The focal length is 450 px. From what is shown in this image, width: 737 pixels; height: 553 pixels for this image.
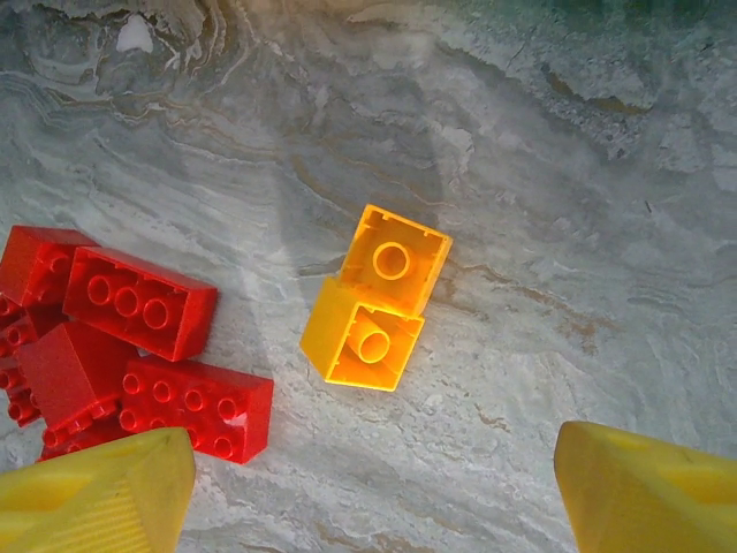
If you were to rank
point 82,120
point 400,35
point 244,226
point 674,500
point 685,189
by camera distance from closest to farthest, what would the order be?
point 674,500, point 685,189, point 400,35, point 244,226, point 82,120

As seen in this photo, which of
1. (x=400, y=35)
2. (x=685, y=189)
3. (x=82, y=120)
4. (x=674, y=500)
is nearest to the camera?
(x=674, y=500)

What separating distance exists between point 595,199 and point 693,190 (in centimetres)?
3.1

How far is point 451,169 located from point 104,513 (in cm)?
15.1

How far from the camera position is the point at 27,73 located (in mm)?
235

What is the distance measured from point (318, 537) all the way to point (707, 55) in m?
0.236

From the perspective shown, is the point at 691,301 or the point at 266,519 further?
the point at 266,519

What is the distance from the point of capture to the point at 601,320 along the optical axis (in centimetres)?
16.1

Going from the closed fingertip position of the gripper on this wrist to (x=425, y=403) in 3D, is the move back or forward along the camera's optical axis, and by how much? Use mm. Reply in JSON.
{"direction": "forward", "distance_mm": 86}

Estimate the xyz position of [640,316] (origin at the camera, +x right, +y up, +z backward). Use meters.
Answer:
(0.095, -0.014, -0.157)

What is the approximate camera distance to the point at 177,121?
0.687ft

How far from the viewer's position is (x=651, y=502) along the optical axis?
0.064 m

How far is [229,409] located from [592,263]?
0.492 ft

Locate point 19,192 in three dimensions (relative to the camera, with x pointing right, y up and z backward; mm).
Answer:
(-188, 45, -239)

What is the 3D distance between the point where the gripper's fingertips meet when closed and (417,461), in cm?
9.8

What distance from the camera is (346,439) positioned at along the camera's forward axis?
7.47 inches

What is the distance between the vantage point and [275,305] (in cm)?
19.7

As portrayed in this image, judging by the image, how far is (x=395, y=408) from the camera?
7.21 inches

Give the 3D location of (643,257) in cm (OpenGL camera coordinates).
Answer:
(9.6, 0.7, -15.7)

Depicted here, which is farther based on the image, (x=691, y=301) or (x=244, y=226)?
(x=244, y=226)

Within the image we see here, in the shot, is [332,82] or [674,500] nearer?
[674,500]

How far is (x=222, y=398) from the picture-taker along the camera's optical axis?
0.183 metres

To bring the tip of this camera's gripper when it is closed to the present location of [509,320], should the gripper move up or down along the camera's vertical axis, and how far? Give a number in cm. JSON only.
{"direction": "up", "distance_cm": 1.9}

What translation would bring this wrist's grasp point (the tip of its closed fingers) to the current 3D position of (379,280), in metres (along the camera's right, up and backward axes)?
(0.002, 0.034, -0.070)

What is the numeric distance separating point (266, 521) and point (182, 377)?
0.251 ft

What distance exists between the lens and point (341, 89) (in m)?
0.187

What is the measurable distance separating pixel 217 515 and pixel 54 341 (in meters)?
0.107
